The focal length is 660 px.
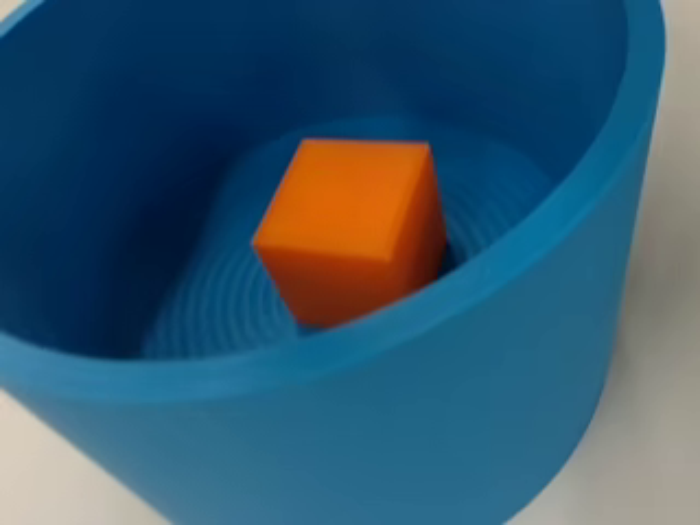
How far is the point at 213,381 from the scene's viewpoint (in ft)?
0.336

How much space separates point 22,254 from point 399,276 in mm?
105

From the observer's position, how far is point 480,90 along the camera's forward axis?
22.8cm

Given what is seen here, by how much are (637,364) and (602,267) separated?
0.083 meters

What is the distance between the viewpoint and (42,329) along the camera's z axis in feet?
0.602

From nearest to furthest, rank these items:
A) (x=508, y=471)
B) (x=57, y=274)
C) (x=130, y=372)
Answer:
1. (x=130, y=372)
2. (x=508, y=471)
3. (x=57, y=274)

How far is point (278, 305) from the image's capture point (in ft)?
0.757

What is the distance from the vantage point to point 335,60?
24.0 cm

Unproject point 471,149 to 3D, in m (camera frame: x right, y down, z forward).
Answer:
(0.043, -0.041, 0.241)

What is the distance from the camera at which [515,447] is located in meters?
0.147

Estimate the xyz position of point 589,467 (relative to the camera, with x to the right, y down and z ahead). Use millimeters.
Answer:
(65, 56, 183)

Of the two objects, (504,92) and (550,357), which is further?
(504,92)

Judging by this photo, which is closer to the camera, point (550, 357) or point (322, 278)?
point (550, 357)

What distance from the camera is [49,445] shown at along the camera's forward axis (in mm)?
228

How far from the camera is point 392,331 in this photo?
0.329 ft

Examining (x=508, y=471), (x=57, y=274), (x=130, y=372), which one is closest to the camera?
(x=130, y=372)

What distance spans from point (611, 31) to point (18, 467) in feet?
0.728

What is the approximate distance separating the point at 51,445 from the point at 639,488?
18.6cm

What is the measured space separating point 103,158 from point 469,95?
0.125 metres

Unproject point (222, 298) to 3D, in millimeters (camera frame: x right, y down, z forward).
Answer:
(-47, 13, 237)

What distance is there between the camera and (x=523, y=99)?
0.214m

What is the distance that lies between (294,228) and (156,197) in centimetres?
7.8

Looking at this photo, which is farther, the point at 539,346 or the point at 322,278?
the point at 322,278
